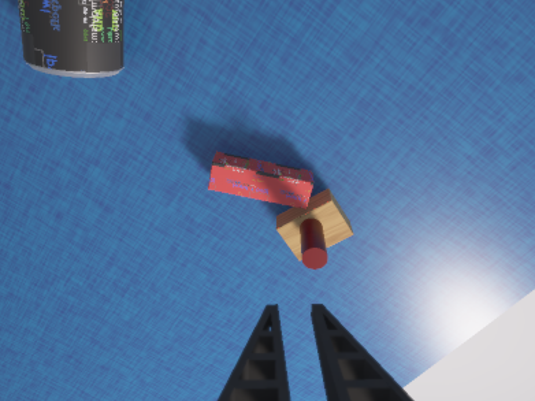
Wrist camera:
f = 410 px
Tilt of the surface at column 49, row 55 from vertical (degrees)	88
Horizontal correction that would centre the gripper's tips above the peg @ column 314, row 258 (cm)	10.0
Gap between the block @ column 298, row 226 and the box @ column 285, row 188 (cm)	0.5
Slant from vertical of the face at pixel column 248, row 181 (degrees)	90
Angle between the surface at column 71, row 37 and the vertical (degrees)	68
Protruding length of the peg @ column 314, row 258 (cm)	5.1
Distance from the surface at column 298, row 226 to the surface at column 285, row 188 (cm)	4.4
